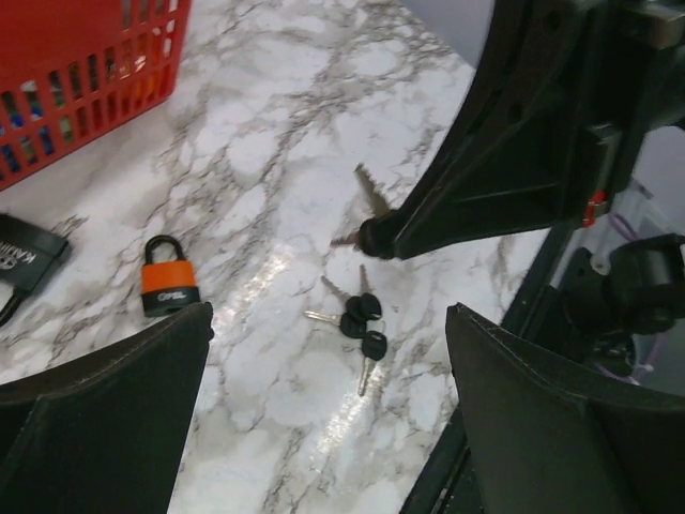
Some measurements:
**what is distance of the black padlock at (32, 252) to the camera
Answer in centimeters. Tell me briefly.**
Estimated at 31.5cm.

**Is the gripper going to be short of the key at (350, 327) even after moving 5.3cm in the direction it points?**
yes

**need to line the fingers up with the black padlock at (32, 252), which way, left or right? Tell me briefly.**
From what I can see, left.

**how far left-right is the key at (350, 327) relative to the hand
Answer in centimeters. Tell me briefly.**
I'd say 1.1cm to the right.

